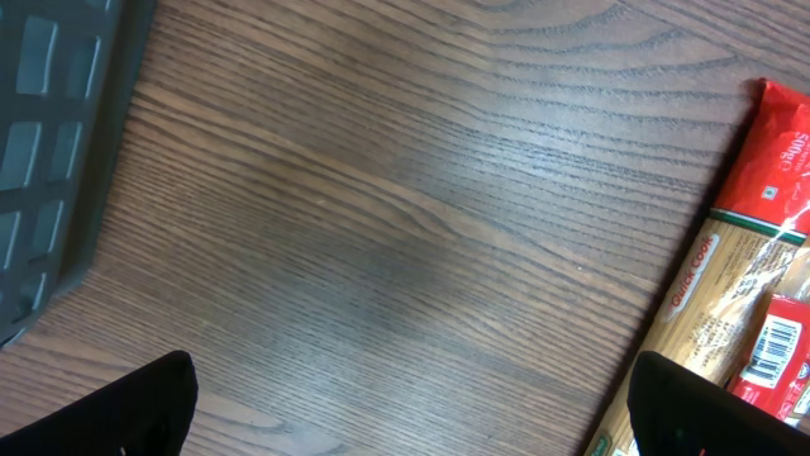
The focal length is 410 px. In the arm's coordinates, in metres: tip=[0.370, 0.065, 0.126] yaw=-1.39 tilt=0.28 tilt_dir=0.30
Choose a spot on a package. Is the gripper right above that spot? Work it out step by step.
Package: pixel (754, 229)
Spot straight below the gripper: (413, 248)
Error right in the picture ≈ 0.165 m
Error up in the picture ≈ 0.017 m
Picture right, in the arm's axes = (cos(yaw), sin(yaw)) = (cos(-1.39), sin(-1.39)) = (0.180, -0.984)
Picture up, in the arm's axes = (-sin(yaw), cos(yaw)) = (0.984, 0.180)
Move = error right · picture right + error up · picture up = 0.165 · (0.180, -0.984) + 0.017 · (0.984, 0.180) = (0.046, -0.159) m
New position = tip + move = (0.370, 0.065) + (0.046, -0.159) = (0.416, -0.094) m
Distance to move = √(0.046² + (-0.159)²) = 0.166 m
Lined up (within 0.02 m)? 0.166 ≥ 0.02, so no
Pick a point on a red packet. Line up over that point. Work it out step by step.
Red packet: pixel (768, 384)
Spot straight below the gripper: (413, 248)
Error right in the picture ≈ 0.165 m
Error up in the picture ≈ -0.053 m
Picture right, in the arm's axes = (cos(yaw), sin(yaw)) = (cos(-1.39), sin(-1.39)) = (0.180, -0.984)
Picture up, in the arm's axes = (-sin(yaw), cos(yaw)) = (0.984, 0.180)
Move = error right · picture right + error up · picture up = 0.165 · (0.180, -0.984) + (-0.053) · (0.984, 0.180) = (-0.022, -0.172) m
New position = tip + move = (0.370, 0.065) + (-0.022, -0.172) = (0.348, -0.107) m
Distance to move = √((-0.022)² + (-0.172)²) = 0.173 m
Lined up already (within 0.02 m)? 0.173 ≥ 0.02, so no
